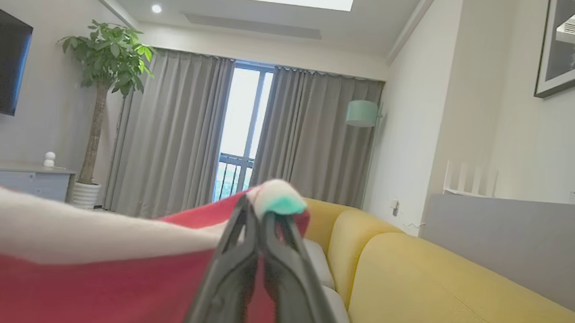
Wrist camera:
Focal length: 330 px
- Based on this photo, what's the distance between the surface at (145, 157) and the surface at (534, 313), in meters? Format: JSON
- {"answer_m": 3.90}
- What is the distance between the camera and the surface at (433, 127), in meters? Format: JSON
- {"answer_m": 1.89}
- Of the two, the surface at (366, 256) and the surface at (145, 157), which one is farther back? Format: JSON
- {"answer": "surface at (145, 157)"}
- Need the camera-distance difference: the surface at (478, 269) minus the surface at (534, 313). (in meters) Format: JSON
- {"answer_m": 0.33}
- How do the surface at (235, 158) and the surface at (400, 129) compare, which is closer to the camera? Format: JSON
- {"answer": "surface at (400, 129)"}
